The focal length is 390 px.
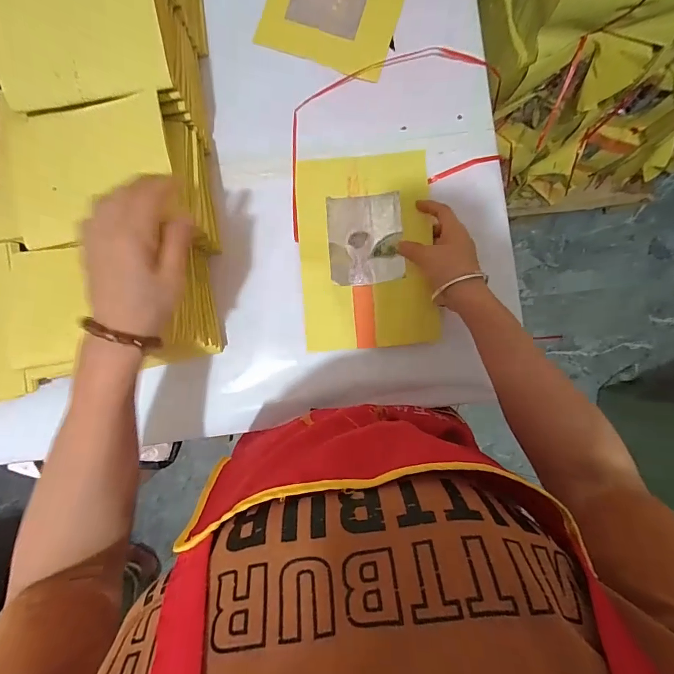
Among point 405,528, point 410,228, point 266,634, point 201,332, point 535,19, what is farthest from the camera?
point 535,19

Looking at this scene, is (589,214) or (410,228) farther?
(589,214)

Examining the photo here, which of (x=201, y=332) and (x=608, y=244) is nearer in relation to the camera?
(x=201, y=332)

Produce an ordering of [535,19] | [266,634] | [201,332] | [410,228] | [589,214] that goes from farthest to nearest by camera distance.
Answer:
[589,214] → [535,19] → [410,228] → [201,332] → [266,634]

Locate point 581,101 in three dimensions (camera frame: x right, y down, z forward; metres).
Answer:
(0.430, -0.416, 0.681)

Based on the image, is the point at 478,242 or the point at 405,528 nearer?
the point at 405,528

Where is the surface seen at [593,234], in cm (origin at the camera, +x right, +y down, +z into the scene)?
(91.0, -36.5, 137.1)

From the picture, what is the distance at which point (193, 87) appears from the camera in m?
0.442

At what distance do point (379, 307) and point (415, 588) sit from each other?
0.325 meters

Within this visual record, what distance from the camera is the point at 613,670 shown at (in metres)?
0.138

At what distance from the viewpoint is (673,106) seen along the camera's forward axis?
825mm

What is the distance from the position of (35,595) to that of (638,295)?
1731 mm

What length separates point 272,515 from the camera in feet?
0.633

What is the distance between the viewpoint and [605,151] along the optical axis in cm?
95.1

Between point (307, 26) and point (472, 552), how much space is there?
0.578 meters

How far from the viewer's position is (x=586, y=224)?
1.362m

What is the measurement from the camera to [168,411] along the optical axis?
0.471 m

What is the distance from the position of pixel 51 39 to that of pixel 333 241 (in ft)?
1.152

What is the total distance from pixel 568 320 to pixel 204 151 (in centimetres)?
135.9

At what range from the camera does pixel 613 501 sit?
10.55 inches

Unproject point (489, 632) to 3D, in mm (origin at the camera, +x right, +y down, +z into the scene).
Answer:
(57, 111, 146)

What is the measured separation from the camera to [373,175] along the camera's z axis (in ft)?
1.532
